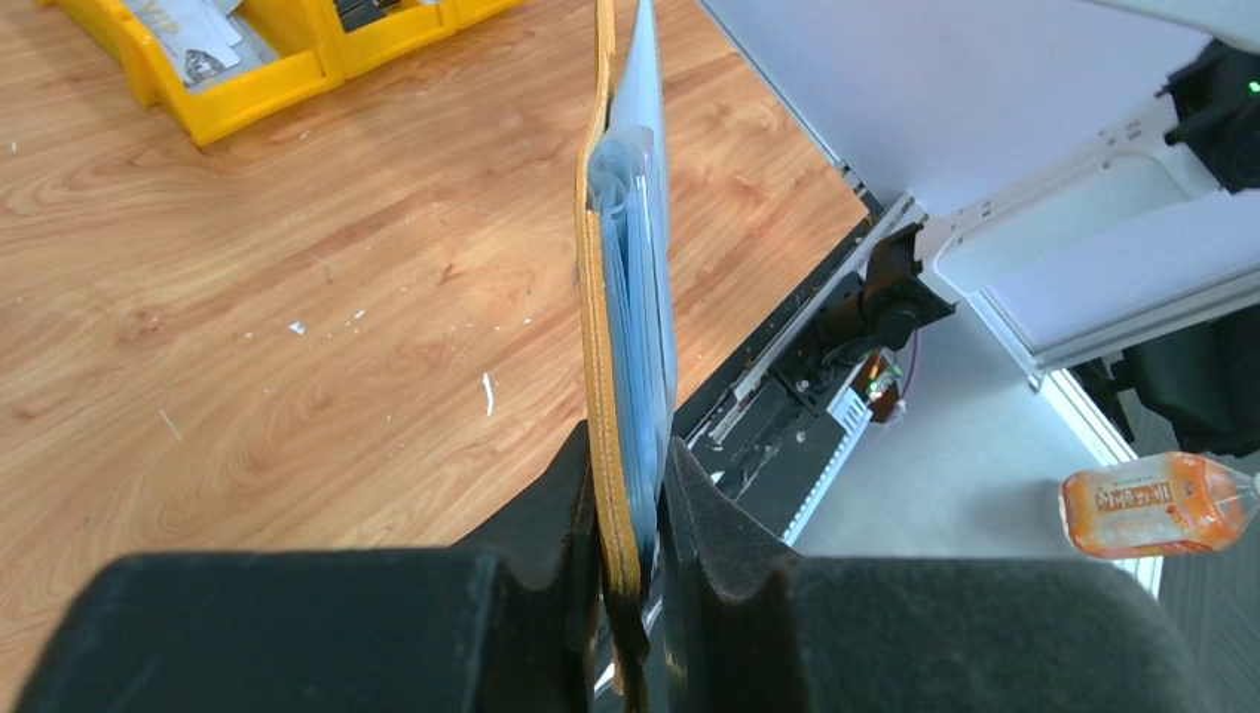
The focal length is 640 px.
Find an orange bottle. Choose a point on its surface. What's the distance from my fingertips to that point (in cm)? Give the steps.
Where the fingertips would meet: pixel (638, 443), depth ~ 14.9 cm
Orange bottle: pixel (1165, 504), depth ~ 66.7 cm
Ahead = object depth - fingertip depth = 66.7 - 14.9 = 51.8 cm
Right of the fingertips ~ 55.3 cm
Down from the fingertips ~ 13.0 cm
Total distance = sqrt(ahead**2 + right**2 + down**2) = sqrt(51.8**2 + 55.3**2 + 13.0**2) = 76.9 cm
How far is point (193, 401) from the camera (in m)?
0.388
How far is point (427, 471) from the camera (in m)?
0.440
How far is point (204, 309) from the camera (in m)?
0.409
